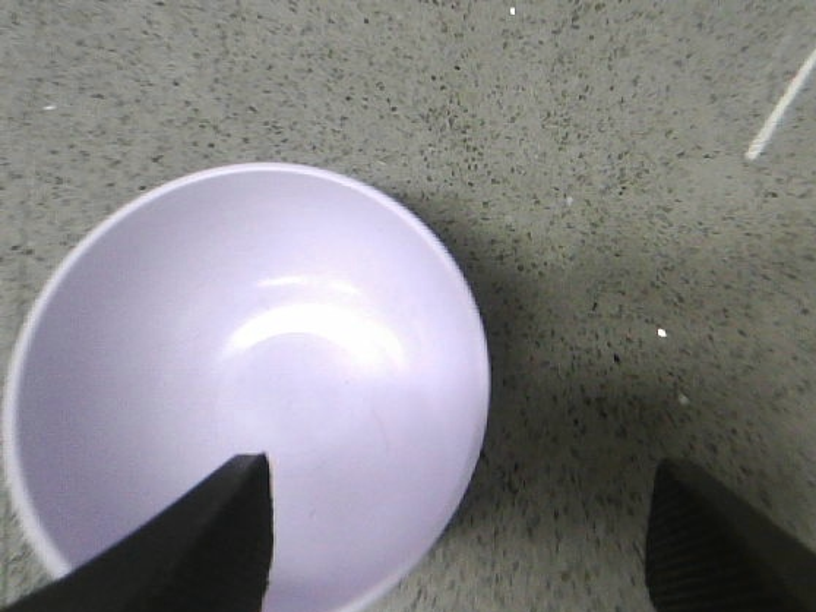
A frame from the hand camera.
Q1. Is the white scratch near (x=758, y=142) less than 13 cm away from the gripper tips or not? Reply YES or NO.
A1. NO.

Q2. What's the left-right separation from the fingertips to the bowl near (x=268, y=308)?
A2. My estimate is 7 cm to the left.

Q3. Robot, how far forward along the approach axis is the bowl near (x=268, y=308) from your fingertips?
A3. Something like 14 cm.

